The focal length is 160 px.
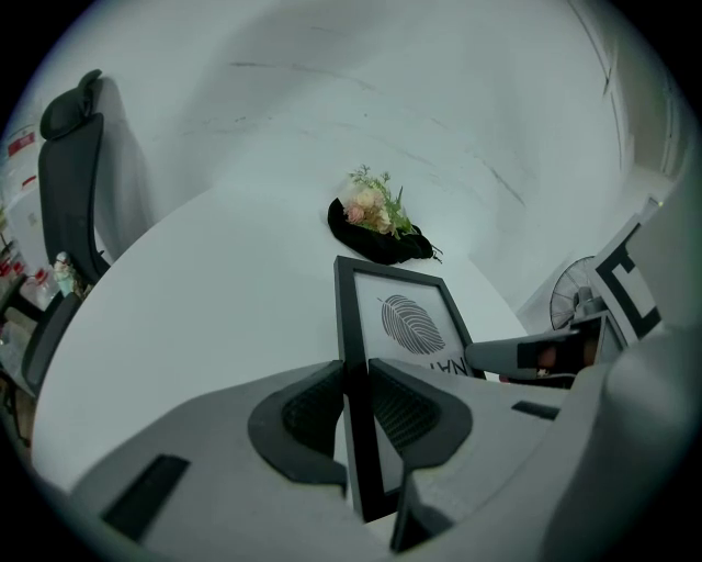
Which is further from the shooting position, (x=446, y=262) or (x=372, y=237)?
(x=446, y=262)

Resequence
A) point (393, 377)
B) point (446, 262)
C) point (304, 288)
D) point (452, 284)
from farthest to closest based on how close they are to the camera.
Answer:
point (446, 262)
point (452, 284)
point (304, 288)
point (393, 377)

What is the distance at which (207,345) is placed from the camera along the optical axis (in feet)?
0.40

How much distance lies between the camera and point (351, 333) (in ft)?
0.41

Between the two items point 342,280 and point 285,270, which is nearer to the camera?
point 342,280

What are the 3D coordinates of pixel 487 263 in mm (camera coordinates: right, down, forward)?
(649, -75, 669)

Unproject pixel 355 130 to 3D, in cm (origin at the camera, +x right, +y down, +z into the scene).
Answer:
(0.8, -34.3, 30.5)

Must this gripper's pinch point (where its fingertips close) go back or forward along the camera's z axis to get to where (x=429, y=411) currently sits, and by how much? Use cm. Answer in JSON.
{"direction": "back", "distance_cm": 5.5}

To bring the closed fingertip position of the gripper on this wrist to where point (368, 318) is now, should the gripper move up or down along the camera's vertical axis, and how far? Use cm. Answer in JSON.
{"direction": "up", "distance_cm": 2.0}

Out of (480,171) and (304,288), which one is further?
(480,171)

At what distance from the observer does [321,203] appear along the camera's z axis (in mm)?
415

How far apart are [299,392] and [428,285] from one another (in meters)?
0.17

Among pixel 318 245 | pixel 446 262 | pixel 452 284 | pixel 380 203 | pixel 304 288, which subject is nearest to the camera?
pixel 304 288

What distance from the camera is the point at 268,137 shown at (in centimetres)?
28.7

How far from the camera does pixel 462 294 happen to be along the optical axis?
359 millimetres

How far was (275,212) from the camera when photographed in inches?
12.89

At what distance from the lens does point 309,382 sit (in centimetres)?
7.4

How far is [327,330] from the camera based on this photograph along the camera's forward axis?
0.18 meters

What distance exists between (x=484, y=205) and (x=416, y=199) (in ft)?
0.91

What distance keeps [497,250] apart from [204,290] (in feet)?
3.19

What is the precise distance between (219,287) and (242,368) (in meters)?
0.10

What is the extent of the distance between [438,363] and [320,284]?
0.560ft

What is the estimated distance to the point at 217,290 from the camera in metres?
0.16

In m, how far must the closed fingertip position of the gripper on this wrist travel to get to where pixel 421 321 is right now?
0.07

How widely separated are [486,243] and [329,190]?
2.146 ft

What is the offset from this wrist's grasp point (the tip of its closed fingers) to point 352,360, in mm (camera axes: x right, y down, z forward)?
(-8, 6, 5)

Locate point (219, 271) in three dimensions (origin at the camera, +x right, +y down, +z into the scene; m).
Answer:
(-0.170, -0.010, 0.180)
